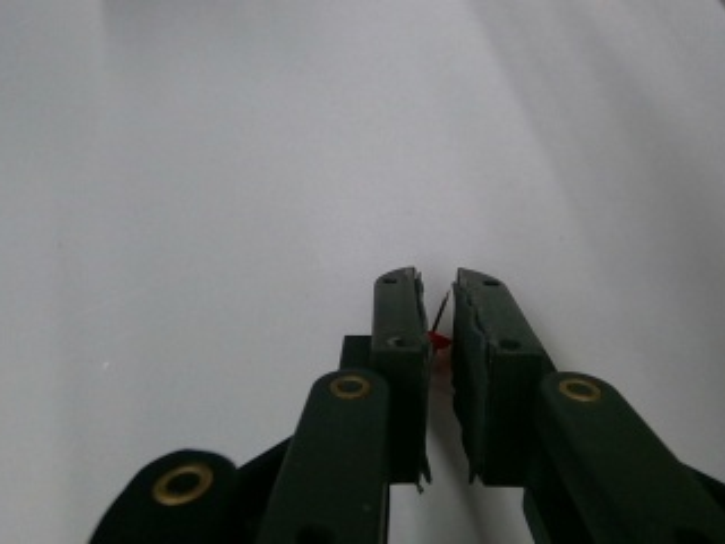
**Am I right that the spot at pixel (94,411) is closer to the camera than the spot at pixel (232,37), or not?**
yep

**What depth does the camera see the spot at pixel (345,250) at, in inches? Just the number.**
5.0

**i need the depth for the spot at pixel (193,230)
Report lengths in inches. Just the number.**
5.4

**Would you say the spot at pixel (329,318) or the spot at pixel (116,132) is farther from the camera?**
spot at pixel (116,132)

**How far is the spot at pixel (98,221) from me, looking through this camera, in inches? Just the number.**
5.6

